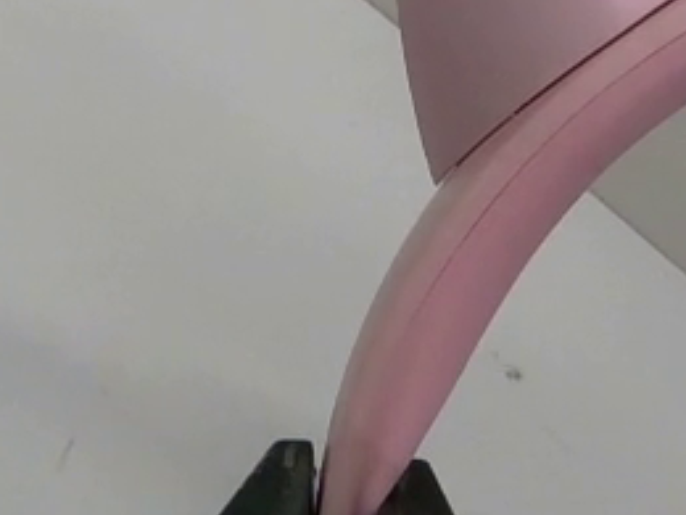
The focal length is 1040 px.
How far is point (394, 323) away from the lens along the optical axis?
0.393 feet

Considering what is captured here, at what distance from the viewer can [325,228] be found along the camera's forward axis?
1.862 ft

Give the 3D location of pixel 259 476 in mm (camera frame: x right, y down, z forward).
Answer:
(-10, 28, 129)

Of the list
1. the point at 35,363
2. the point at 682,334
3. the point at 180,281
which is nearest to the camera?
the point at 35,363

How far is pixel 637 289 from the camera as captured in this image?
680 millimetres

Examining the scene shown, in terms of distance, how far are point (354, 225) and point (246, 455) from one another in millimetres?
145

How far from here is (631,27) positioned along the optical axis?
0.113 m

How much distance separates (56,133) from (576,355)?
1.089ft

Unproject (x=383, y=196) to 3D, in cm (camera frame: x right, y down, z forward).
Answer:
(2.4, -3.3, 59.3)

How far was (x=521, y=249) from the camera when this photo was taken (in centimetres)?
11.8

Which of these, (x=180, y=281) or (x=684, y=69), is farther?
(x=180, y=281)

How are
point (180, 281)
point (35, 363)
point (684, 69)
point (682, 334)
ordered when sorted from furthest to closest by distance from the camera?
point (682, 334), point (180, 281), point (35, 363), point (684, 69)

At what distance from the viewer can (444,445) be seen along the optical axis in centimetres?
56.9

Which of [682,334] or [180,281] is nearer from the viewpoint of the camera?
[180,281]

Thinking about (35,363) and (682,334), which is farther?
(682,334)

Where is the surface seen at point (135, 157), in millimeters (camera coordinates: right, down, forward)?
(-101, -48, 523)

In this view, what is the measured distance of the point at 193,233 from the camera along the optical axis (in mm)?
527

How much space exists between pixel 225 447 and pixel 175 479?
3.0cm

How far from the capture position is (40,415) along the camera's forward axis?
1.523 feet

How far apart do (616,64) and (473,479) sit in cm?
48.6

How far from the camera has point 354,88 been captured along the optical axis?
0.604 m

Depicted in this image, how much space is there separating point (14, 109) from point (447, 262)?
42.0 cm

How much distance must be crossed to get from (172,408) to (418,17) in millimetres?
384
